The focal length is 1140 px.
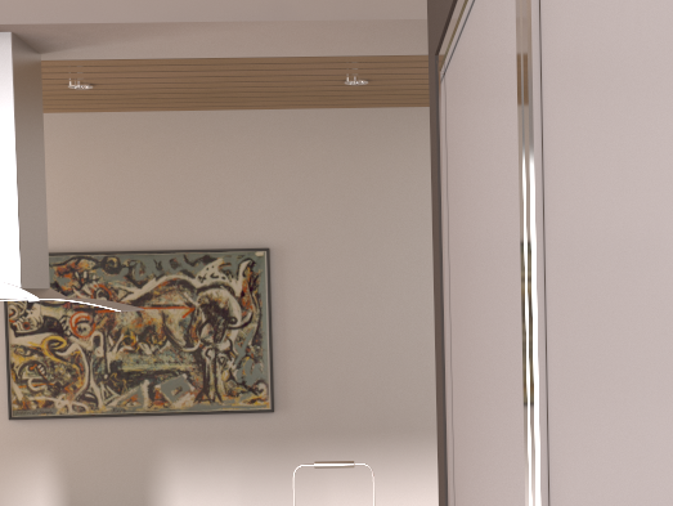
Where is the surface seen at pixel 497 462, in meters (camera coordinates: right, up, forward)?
(0.11, -0.15, 0.80)

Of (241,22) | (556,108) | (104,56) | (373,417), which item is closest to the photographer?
(556,108)

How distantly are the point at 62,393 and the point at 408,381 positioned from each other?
1.68 metres

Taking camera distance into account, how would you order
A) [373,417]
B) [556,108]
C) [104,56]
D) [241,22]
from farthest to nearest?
1. [373,417]
2. [104,56]
3. [241,22]
4. [556,108]

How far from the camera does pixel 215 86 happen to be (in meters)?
5.01

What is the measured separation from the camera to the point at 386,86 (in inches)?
199

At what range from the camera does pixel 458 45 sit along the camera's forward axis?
1.04 metres

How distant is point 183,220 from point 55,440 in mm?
1236

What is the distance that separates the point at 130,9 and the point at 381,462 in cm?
335

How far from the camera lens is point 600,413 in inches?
17.9

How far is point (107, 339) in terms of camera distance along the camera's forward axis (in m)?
5.59

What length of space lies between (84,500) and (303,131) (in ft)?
6.84

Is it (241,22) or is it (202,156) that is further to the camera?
(202,156)

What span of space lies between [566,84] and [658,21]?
0.51 feet

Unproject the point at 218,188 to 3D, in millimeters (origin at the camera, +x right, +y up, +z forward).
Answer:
(-570, 308, 5623)

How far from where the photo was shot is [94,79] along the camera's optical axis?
4.81 meters

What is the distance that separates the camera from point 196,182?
5.63 meters

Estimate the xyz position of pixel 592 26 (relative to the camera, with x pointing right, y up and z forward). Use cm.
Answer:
(10, 9, 46)

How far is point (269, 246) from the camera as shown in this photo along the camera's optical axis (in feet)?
18.4

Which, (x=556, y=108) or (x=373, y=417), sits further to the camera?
(x=373, y=417)

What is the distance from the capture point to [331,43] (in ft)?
9.58

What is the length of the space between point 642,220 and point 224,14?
2.39 meters

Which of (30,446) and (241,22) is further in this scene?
(30,446)
